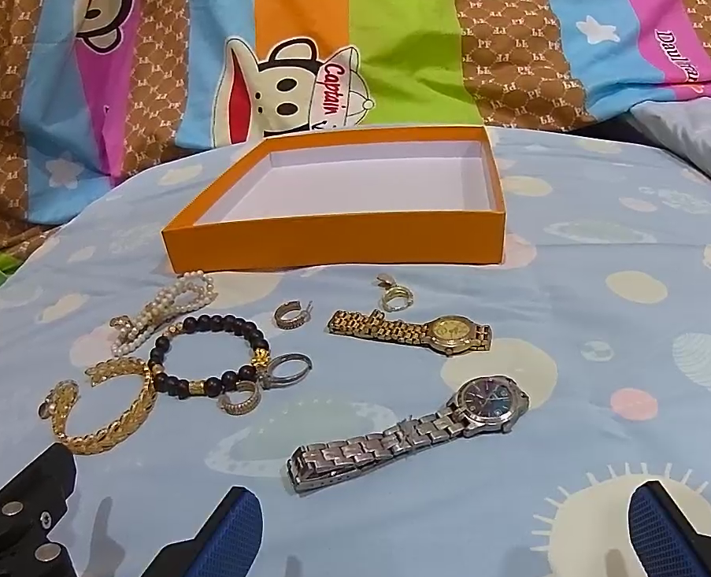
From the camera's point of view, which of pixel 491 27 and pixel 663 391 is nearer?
pixel 663 391

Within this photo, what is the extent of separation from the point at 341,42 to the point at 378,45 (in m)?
0.051

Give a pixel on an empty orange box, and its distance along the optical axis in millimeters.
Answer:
[334, 236], 279 millimeters

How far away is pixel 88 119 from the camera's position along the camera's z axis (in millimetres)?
658

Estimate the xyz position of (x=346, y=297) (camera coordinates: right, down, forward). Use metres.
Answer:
(-0.005, 0.004, 0.258)

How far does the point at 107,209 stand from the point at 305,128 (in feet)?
0.870

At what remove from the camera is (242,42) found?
1.938 ft

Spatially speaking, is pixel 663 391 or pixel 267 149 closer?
pixel 663 391

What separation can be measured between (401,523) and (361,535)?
14 millimetres

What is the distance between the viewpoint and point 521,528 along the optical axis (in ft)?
0.435

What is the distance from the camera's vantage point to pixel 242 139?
0.631 metres

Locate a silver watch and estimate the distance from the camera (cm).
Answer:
(413, 434), 16.9 cm

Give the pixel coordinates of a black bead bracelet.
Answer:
(208, 355)

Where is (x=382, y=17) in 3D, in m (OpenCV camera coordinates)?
(0.020, -0.376, 0.602)

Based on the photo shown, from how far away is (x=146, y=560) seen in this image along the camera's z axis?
5.59 inches

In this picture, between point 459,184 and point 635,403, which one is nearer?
point 635,403

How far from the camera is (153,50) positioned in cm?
66.8

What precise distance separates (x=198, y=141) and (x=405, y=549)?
2.038 ft

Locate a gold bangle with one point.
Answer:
(109, 409)

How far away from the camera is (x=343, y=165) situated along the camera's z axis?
17.61 inches

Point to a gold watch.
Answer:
[413,327]

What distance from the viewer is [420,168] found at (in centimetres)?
42.0
